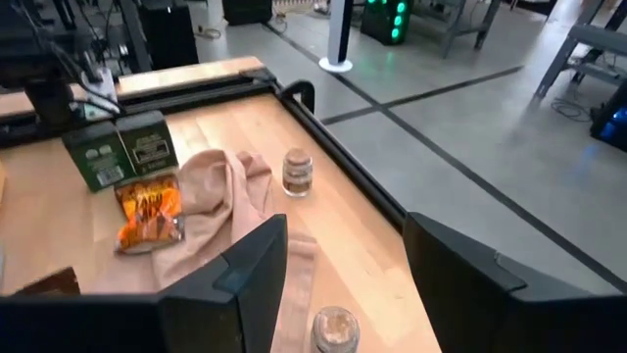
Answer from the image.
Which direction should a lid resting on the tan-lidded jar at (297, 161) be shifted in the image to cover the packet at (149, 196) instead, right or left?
left
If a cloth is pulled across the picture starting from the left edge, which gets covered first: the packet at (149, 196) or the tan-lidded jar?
the packet
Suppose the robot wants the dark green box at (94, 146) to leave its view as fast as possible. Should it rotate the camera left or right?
right
